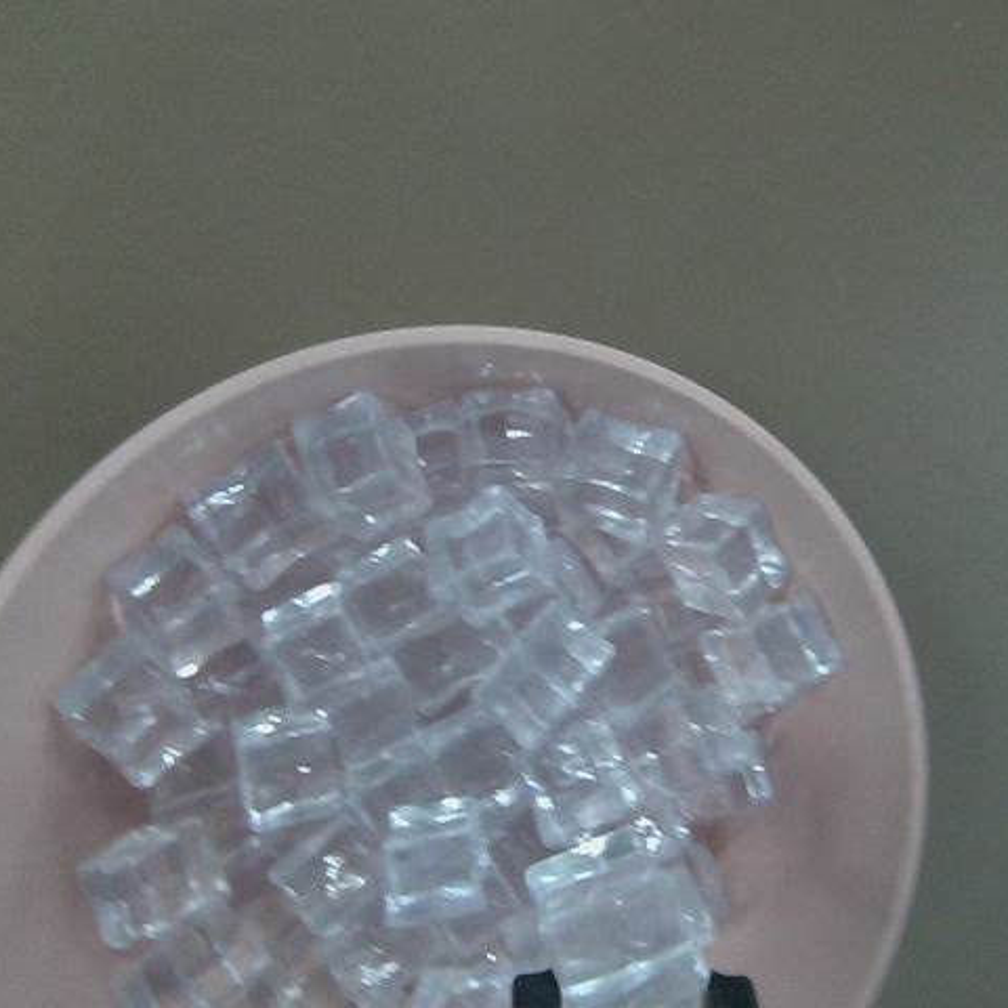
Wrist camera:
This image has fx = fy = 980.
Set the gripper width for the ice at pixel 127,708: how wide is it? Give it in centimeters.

Maybe 2.8cm.

